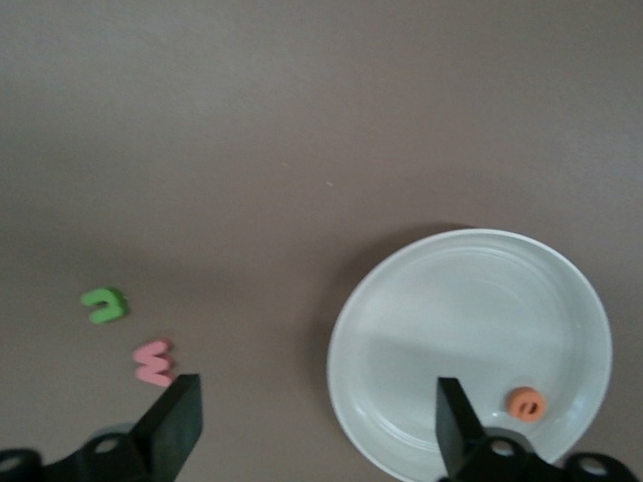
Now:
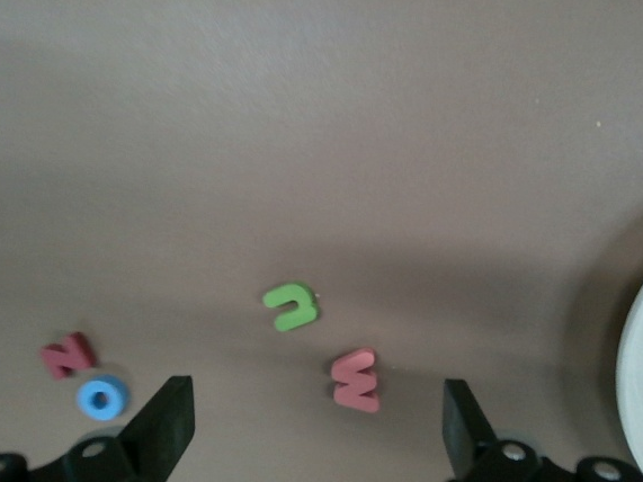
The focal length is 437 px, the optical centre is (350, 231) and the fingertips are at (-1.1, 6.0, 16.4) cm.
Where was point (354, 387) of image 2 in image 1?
[151, 367]
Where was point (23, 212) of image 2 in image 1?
out of view
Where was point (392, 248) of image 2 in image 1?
[181, 265]
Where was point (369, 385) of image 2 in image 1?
[163, 366]
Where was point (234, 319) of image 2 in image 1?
[59, 312]
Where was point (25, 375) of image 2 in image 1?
out of view
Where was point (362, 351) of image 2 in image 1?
[158, 341]
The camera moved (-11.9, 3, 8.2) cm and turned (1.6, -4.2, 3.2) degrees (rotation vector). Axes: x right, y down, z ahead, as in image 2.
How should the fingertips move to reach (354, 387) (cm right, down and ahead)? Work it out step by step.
Match in image 1: (151, 367)
Lens distortion: small
Without the rotation = (151, 367) rotated by (-1.6, 4.2, -3.2) degrees = (195, 386)
Disparity in x = 195 - 354 = -159 px
Pixels from centre = 195 - 350 = -155 px
Depth = (focal length * move right - pixels from centre * move ahead) / disparity = (437 * (-11.9) - (-155) * 8.2) / (-159) = (-5200.3 - (-1271)) / (-159) = -3929.3 / (-159) = 24.7 cm
Right of the camera = (x - centre x) * depth / focal length = (354 - 350) * 24.7 / 437 = 0.2 cm
Down from the camera = (y - centre y) * depth / focal length = (387 - 231) * 24.7 / 437 = 8.8 cm
Offset = (right, down, depth) - fingertips = (0.2, 8.8, 24.7) - (-1.1, 6.0, 16.4) = (1.3, 2.8, 8.3) cm
Is that point where the fingertips would close? no
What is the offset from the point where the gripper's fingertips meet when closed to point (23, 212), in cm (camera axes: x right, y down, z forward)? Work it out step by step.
Match in image 1: out of view, so can't triangulate
Depth ~ 24.1 cm
Right of the camera ~ -18.3 cm
Down from the camera ~ -1.1 cm
Offset = (right, down, depth) - fingertips = (-18.3, -1.1, 24.1) - (-1.1, 6.0, 16.4) = (-17.2, -7.1, 7.7) cm
Is that point where the fingertips would close? no
